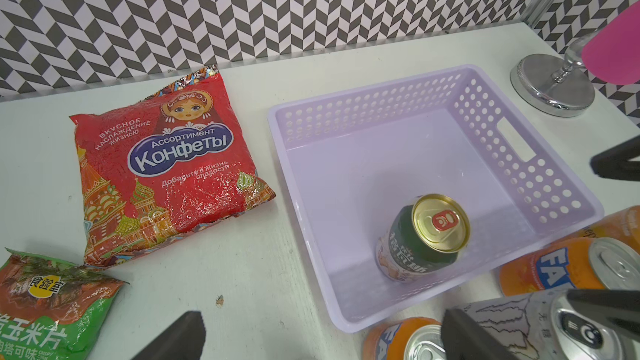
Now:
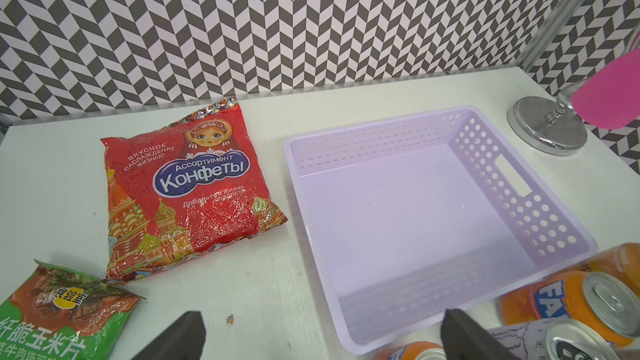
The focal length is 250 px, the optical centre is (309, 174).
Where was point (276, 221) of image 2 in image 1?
[264, 197]
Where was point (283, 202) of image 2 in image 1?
[271, 177]
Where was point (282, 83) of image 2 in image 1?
[267, 49]
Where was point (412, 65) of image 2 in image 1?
[409, 24]
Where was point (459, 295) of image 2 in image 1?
[457, 266]
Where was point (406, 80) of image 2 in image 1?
[402, 41]
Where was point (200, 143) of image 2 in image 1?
[178, 116]
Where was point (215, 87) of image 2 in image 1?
[194, 55]
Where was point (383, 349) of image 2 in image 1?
[378, 324]
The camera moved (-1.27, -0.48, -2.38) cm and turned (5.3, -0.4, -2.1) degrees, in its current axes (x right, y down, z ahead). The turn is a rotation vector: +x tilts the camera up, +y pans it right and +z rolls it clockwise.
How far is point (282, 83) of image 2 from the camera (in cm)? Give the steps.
In image 1: (267, 49)
Lens distortion: small, but non-square pixels can throw off triangulation
Depth ≈ 53.9 cm
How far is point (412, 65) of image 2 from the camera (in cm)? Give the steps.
In image 1: (409, 24)
Lens distortion: small, but non-square pixels can throw off triangulation
Depth ≈ 60.7 cm
